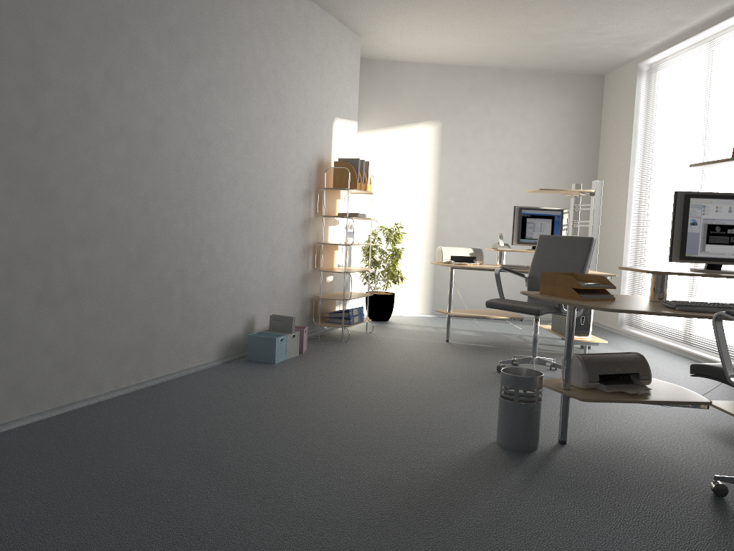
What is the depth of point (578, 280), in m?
3.280
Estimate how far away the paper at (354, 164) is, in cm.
594.6
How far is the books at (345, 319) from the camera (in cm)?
607.3
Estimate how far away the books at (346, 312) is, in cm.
607.3
